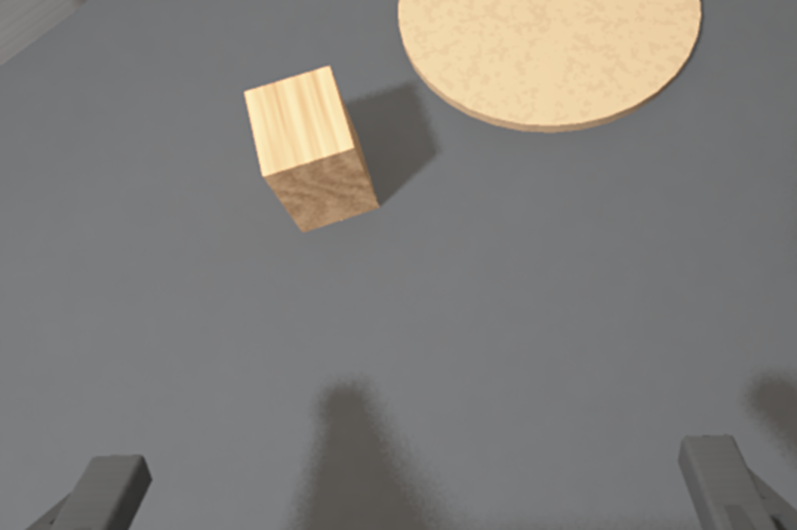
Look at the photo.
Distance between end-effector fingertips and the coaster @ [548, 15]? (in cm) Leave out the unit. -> 15.4
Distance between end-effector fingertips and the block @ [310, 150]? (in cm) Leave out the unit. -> 8.2
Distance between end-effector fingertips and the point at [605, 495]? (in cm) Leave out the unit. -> 6.2
